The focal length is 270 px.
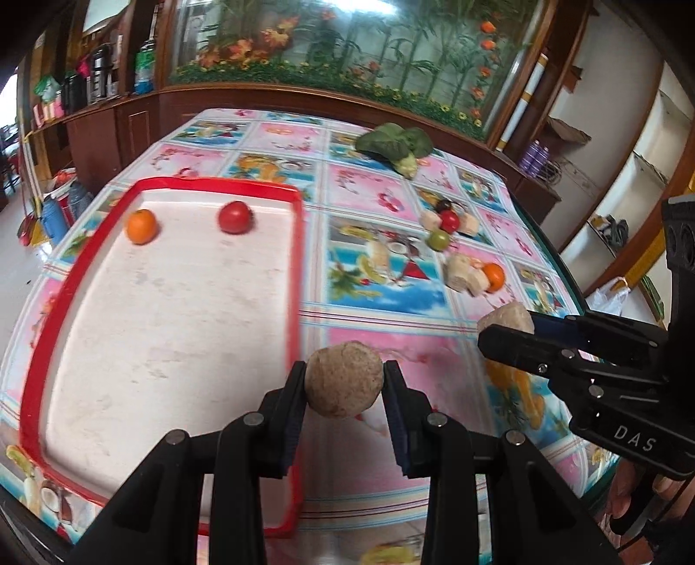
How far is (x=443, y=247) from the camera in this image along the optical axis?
0.30 m

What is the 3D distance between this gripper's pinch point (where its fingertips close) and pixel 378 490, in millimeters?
91

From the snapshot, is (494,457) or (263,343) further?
(263,343)

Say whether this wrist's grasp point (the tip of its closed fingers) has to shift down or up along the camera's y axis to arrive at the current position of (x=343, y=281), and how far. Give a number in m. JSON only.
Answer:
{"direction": "up", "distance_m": 0.050}

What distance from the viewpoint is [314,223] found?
11.03 inches

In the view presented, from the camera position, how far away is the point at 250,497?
4.6 cm

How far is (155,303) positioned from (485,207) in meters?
0.56

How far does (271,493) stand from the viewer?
0.12 metres

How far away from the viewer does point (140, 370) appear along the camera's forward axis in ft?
0.46

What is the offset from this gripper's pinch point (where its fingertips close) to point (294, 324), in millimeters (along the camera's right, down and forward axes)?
(-31, -18, 38)

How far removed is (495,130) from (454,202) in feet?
3.89

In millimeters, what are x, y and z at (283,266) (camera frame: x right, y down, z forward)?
(-53, -29, 229)

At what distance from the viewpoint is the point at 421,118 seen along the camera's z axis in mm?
1068

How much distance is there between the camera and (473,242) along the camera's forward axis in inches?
13.93

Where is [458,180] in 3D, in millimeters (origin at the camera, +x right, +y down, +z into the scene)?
(250, -260, 504)

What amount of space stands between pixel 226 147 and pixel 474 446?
47.2cm

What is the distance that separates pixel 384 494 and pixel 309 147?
1.608 ft

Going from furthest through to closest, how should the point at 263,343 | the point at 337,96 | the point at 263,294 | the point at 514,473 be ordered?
1. the point at 337,96
2. the point at 263,294
3. the point at 263,343
4. the point at 514,473

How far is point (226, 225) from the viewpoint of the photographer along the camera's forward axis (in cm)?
22.2

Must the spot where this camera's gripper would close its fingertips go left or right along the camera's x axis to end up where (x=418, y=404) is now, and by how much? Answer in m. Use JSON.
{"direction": "right", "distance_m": 0.026}

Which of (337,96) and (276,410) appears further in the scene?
(337,96)

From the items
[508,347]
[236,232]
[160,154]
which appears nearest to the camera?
[508,347]

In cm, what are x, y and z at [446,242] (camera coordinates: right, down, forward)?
(12.3, -6.8, 29.7)

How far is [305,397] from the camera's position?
0.338 ft

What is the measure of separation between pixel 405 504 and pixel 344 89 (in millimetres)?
1399

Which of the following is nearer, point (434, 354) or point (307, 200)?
point (434, 354)

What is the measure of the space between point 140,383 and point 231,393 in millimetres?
67
